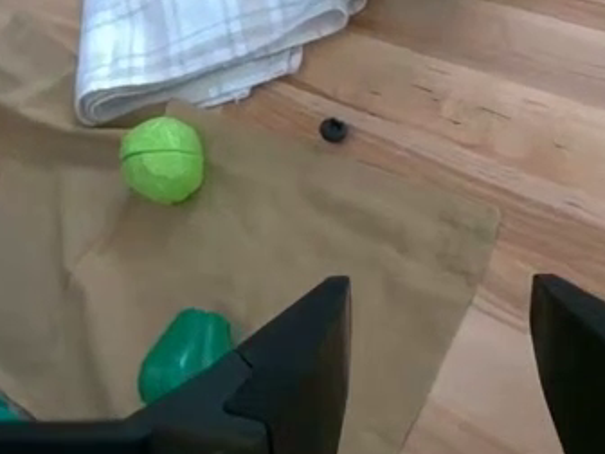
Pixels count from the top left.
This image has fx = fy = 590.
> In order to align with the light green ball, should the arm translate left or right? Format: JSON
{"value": "left"}
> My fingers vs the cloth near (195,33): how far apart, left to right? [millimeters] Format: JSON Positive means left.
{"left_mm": 139}
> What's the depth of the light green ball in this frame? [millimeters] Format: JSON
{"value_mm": 341}
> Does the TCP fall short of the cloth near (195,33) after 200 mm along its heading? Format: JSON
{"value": true}
